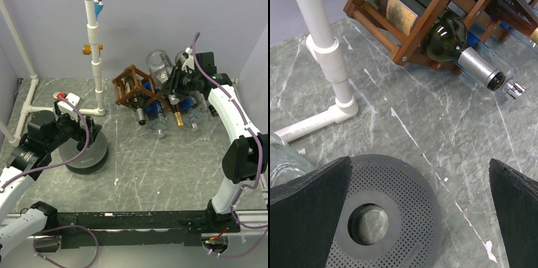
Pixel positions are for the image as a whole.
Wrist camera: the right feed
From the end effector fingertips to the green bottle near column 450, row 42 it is 25 cm.
